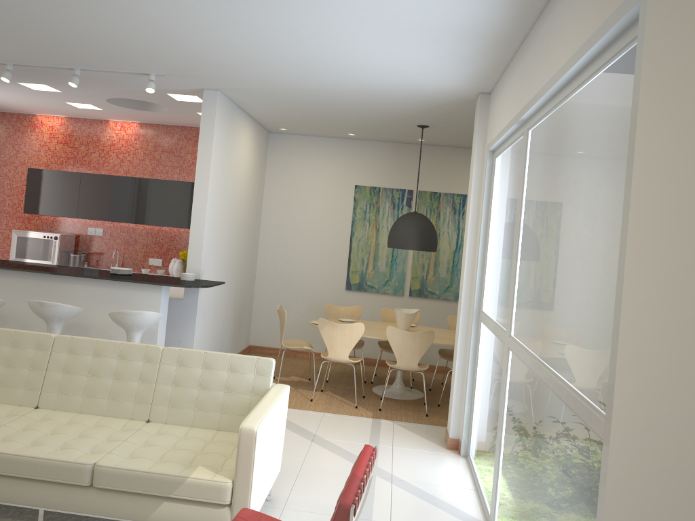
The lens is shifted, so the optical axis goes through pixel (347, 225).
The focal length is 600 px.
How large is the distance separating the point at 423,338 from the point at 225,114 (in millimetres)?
3226

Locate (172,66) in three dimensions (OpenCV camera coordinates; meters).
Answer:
(-1.60, -1.45, 5.47)

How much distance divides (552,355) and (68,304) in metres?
4.59

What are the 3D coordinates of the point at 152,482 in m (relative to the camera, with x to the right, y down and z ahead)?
(-1.05, 1.39, 3.24)

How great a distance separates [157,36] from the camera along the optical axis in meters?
4.62

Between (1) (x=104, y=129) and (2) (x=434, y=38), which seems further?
(1) (x=104, y=129)

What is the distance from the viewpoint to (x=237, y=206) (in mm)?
7395

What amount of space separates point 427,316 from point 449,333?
3.66 feet

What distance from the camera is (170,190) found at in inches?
333

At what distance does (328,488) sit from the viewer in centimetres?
428

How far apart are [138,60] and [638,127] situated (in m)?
4.65

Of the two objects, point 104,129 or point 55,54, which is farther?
point 104,129

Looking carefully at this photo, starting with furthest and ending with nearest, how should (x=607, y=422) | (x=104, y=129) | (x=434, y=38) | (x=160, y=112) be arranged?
(x=104, y=129)
(x=160, y=112)
(x=434, y=38)
(x=607, y=422)

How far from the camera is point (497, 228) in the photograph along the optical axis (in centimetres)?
475

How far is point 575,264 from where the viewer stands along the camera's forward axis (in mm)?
2581

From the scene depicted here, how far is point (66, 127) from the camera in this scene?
29.5 feet

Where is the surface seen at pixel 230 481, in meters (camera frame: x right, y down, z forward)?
(-0.63, 1.38, 3.22)

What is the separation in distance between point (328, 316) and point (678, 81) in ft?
21.2

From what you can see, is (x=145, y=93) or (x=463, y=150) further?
(x=463, y=150)

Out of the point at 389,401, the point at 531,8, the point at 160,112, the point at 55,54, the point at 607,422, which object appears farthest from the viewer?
the point at 160,112

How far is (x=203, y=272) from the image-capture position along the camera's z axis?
632 centimetres

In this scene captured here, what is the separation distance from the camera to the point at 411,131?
25.0 ft

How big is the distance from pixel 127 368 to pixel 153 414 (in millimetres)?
363
